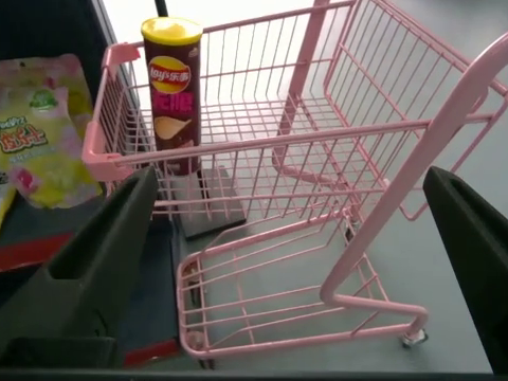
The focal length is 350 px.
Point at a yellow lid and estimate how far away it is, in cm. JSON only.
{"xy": [165, 31], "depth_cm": 38.7}
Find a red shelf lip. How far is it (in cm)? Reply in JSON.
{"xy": [11, 257], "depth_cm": 57.1}
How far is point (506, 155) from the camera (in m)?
1.571
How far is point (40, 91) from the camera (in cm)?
51.6
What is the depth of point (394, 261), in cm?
118.0
